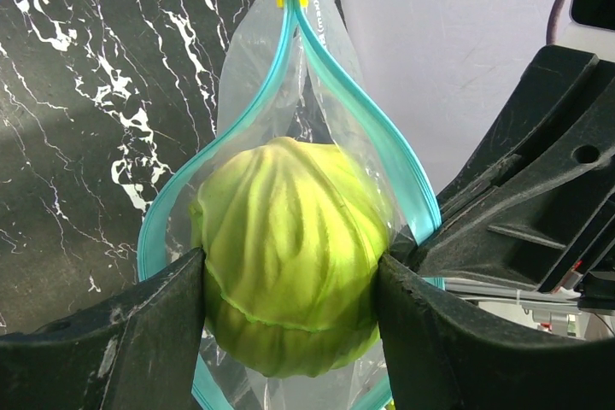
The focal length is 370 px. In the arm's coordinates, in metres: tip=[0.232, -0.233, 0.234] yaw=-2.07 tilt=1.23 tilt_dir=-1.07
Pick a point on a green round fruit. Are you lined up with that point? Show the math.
Green round fruit: pixel (290, 248)
Going straight down, the gripper lands at: (44, 240)
Offset right in the picture ≈ -0.025 m (as if seen from straight overhead; perspective puts the point's pixel right of the landing spot)
Offset up in the picture ≈ 0.004 m
Picture right, in the arm's axes = (cos(yaw), sin(yaw)) = (cos(-2.07), sin(-2.07)) = (-0.479, -0.878)
Picture up, in the arm's axes = (-sin(yaw), cos(yaw)) = (0.878, -0.479)
Move = offset right × picture right + offset up × picture up = -0.025 × (-0.479, -0.878) + 0.004 × (0.878, -0.479) = (0.015, 0.020) m
Target = tip + move = (0.232, -0.233) + (0.015, 0.020) = (0.247, -0.213) m
Distance to move = √(0.015² + 0.020²) = 0.025 m
Lined up (within 0.02 m)? 0.025 ≥ 0.02, so no
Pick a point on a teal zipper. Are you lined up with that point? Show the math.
Teal zipper: pixel (350, 102)
Going straight down, the gripper lands at: (44, 240)
Offset right in the picture ≈ 0.002 m
Offset up in the picture ≈ 0.058 m
Picture right, in the arm's axes = (cos(yaw), sin(yaw)) = (cos(-2.07), sin(-2.07)) = (-0.479, -0.878)
Picture up, in the arm's axes = (-sin(yaw), cos(yaw)) = (0.878, -0.479)
Move = offset right × picture right + offset up × picture up = 0.002 × (-0.479, -0.878) + 0.058 × (0.878, -0.479) = (0.050, -0.030) m
Target = tip + move = (0.232, -0.233) + (0.050, -0.030) = (0.282, -0.263) m
Distance to move = √(0.050² + (-0.030)²) = 0.058 m
Lined up (within 0.02 m)? 0.058 ≥ 0.02, so no
